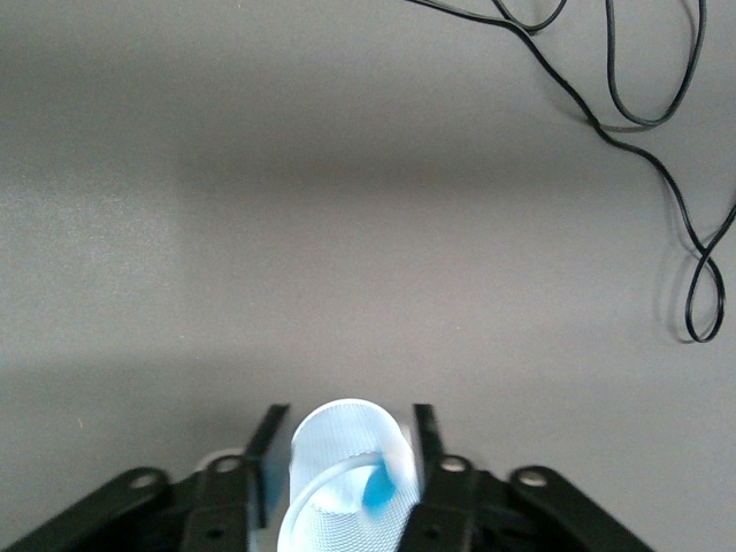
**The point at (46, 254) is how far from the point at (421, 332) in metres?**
0.253 m

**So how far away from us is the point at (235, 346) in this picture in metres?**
0.301 m

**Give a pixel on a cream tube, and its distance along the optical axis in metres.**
Not in this picture

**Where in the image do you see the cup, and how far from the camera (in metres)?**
(345, 460), 0.230 m

